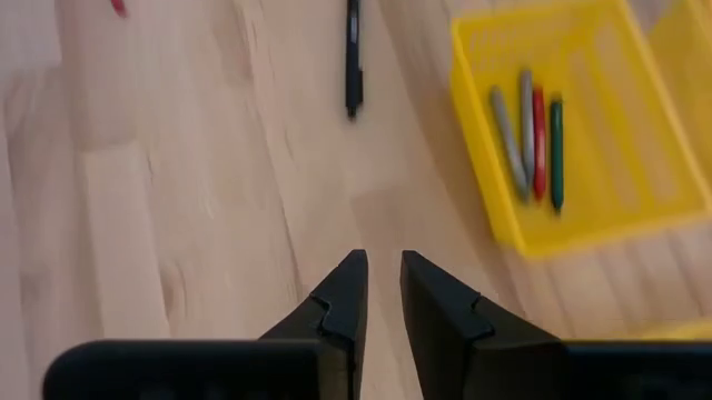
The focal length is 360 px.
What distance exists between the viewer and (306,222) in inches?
9.81

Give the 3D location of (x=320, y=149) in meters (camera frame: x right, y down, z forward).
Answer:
(-0.024, -0.038, 0.261)

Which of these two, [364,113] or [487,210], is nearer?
[487,210]

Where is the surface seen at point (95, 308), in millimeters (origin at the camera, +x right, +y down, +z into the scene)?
(-169, 70, 235)

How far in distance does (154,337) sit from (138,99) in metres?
0.171

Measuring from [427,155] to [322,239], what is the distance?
0.097m

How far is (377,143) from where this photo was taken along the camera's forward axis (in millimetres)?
263

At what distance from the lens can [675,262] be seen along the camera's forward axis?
0.809 feet

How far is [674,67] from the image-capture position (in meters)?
0.250

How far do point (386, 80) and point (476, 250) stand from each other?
141mm

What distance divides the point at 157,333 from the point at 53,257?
90mm

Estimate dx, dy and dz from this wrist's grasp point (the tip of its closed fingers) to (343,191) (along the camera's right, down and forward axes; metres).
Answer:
(-0.018, -0.026, 0.145)

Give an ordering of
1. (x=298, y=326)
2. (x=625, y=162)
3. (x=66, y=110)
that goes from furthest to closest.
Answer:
1. (x=66, y=110)
2. (x=625, y=162)
3. (x=298, y=326)

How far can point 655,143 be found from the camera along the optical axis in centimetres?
21.9

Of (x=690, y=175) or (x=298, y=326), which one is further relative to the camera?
(x=690, y=175)

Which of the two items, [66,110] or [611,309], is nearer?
[611,309]

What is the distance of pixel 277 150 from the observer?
0.854 feet

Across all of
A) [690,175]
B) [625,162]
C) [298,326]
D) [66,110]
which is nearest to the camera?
[298,326]

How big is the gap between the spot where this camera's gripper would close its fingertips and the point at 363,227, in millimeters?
140

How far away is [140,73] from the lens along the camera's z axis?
273mm

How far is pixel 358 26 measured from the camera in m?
0.281

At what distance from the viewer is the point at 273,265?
0.242 m

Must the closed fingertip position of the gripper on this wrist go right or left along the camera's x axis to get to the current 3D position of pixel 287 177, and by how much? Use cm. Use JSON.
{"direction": "left", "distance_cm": 5.7}

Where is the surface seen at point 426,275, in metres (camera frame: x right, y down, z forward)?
(0.017, 0.018, 0.086)

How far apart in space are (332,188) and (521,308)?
0.495 ft

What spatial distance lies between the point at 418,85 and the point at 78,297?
278mm

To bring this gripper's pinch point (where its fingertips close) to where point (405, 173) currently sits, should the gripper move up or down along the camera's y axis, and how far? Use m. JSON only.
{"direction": "up", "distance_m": 0.038}
